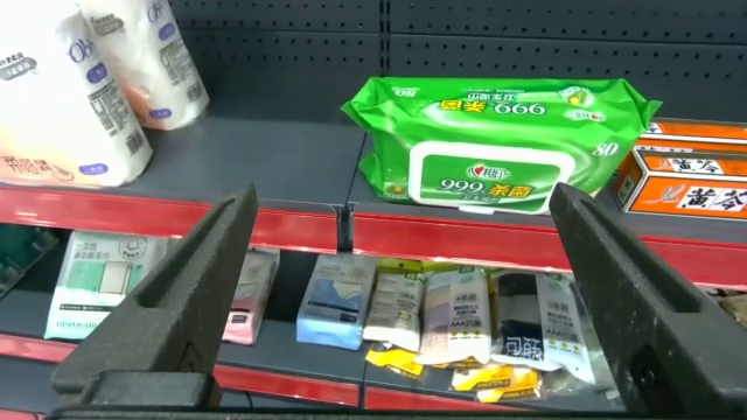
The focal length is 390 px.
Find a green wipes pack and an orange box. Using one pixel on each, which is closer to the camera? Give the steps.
Green wipes pack: at (483, 139), depth ≈ 26.5 cm
Orange box: at (683, 169), depth ≈ 30.0 cm
Compare the depths: 26.5 < 30.0
Answer: green wipes pack
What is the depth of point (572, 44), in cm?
48.8
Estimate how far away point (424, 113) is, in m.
0.272
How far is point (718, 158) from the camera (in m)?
0.311
